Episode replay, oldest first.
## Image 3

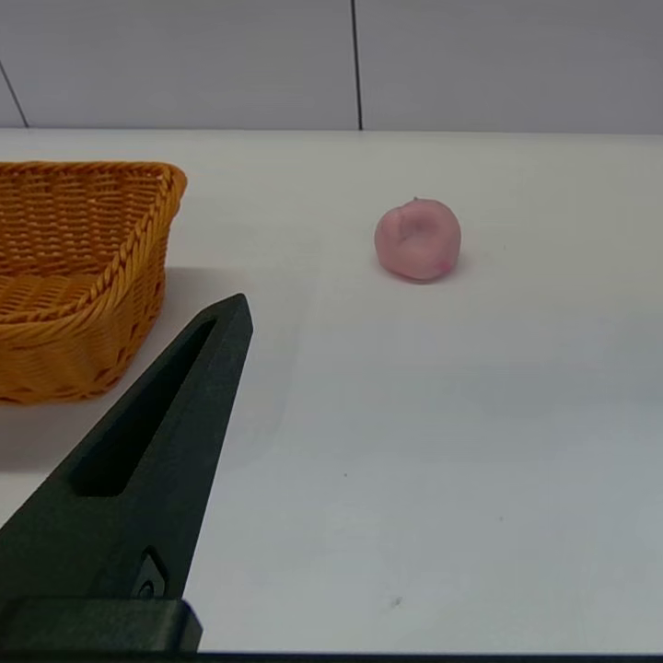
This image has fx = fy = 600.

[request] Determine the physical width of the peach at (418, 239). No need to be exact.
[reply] 7 centimeters
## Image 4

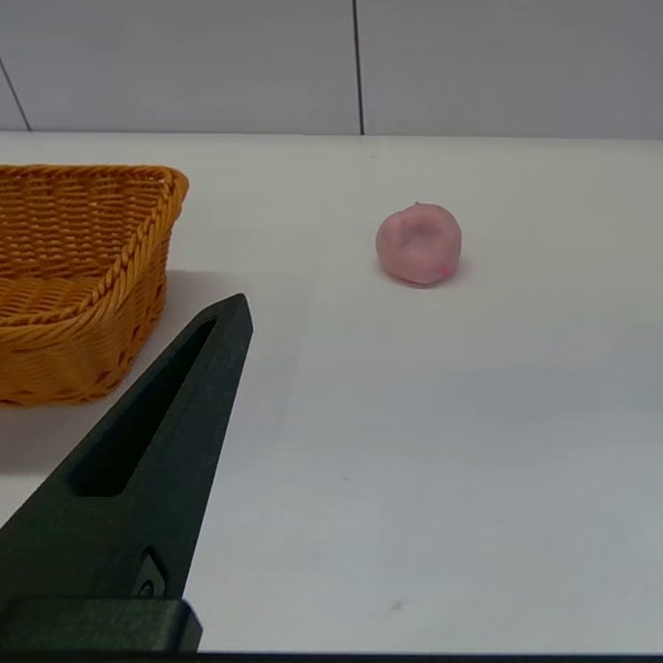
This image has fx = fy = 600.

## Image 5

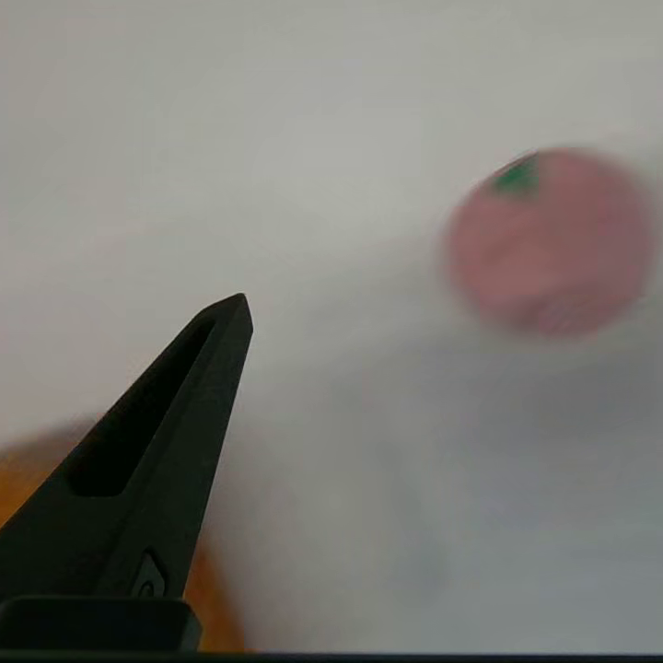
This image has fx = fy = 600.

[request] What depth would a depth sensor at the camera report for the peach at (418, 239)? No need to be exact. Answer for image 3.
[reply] 45 centimeters
